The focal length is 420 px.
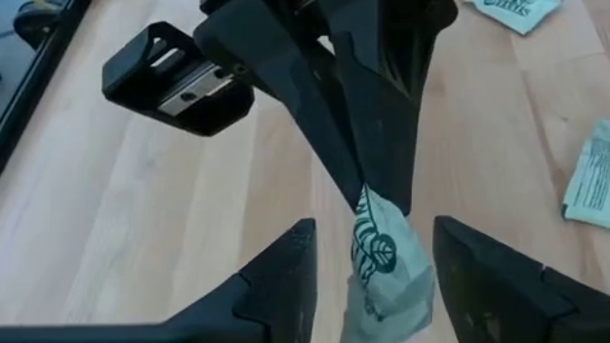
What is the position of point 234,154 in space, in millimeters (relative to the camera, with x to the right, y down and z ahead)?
(-52, -13, 315)

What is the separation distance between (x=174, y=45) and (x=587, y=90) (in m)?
0.219

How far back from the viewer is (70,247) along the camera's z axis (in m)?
0.339

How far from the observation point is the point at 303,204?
0.874 ft

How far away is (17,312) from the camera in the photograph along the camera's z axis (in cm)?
32.6

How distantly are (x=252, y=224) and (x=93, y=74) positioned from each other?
310mm

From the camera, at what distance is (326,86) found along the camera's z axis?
0.123m

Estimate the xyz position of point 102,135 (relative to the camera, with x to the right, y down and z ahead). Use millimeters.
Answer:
(-189, -35, 400)

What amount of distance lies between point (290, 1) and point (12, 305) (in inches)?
13.08

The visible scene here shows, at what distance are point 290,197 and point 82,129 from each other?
26.2 centimetres

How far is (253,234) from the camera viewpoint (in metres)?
0.271

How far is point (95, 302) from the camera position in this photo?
0.981ft

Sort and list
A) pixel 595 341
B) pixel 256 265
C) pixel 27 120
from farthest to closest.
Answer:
1. pixel 27 120
2. pixel 256 265
3. pixel 595 341

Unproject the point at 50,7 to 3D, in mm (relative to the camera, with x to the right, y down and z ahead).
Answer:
(-325, -211, 542)

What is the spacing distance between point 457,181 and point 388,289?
0.158m

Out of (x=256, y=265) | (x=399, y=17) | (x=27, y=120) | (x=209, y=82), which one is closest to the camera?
(x=256, y=265)

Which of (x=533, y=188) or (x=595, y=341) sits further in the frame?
(x=533, y=188)

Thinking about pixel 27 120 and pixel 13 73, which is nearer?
pixel 27 120

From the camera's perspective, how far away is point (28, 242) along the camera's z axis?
36.4cm

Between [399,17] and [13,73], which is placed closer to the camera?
[399,17]

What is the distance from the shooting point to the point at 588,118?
21.4 cm

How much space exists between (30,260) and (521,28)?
411 millimetres

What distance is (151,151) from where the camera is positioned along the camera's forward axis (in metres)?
0.357
